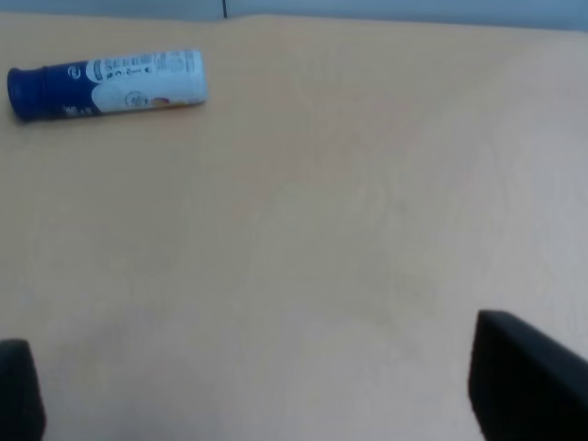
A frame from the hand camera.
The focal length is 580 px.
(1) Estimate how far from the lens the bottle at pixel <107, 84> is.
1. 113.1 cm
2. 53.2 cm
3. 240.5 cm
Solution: 2
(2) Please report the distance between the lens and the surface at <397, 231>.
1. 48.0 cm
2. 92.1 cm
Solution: 1
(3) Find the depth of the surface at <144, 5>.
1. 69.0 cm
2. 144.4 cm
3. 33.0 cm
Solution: 1
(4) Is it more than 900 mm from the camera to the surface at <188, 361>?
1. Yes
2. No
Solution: 2
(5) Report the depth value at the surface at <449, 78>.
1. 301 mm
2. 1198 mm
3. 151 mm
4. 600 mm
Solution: 4
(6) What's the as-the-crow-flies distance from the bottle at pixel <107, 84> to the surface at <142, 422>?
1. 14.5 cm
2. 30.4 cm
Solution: 2
